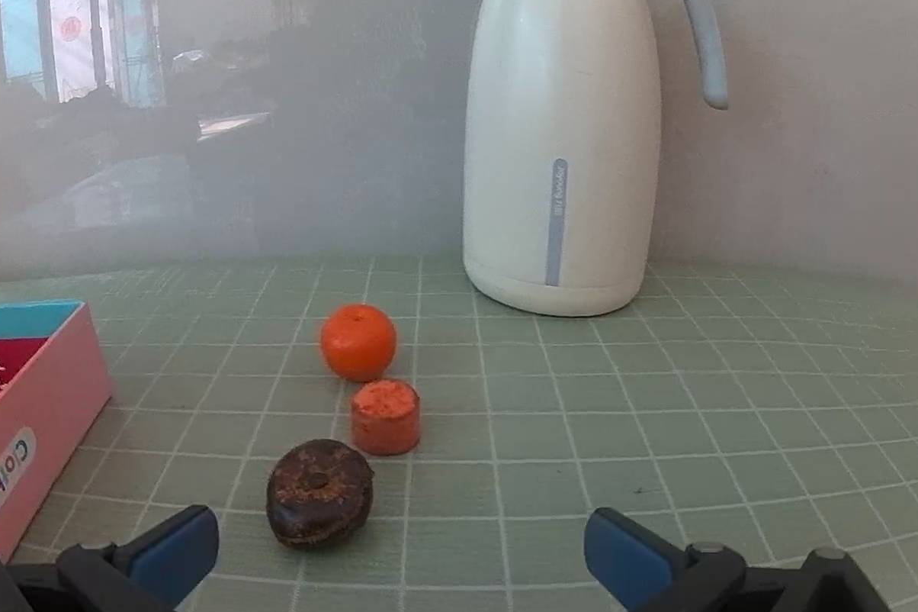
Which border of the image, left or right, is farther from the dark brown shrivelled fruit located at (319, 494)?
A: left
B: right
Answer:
B
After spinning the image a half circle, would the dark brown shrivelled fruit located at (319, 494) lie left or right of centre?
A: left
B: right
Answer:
B
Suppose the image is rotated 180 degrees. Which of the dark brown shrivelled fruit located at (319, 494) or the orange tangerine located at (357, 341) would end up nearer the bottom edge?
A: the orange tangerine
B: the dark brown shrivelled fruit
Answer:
A
